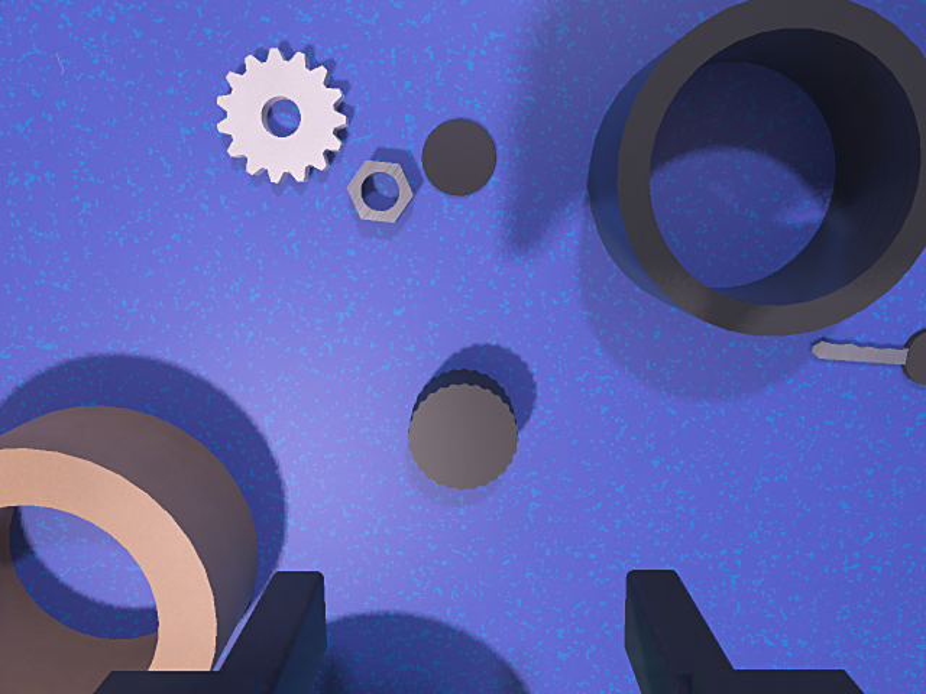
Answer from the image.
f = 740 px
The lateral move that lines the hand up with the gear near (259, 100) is 2.8 inches to the left.
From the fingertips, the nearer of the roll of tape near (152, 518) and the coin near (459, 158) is the roll of tape.
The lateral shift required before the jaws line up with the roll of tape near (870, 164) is 4.9 inches to the right.
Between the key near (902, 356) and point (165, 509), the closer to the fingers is point (165, 509).
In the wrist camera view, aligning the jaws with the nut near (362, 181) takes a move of 1.5 inches to the left and 3.3 inches up.
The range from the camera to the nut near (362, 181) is 9.6 inches.
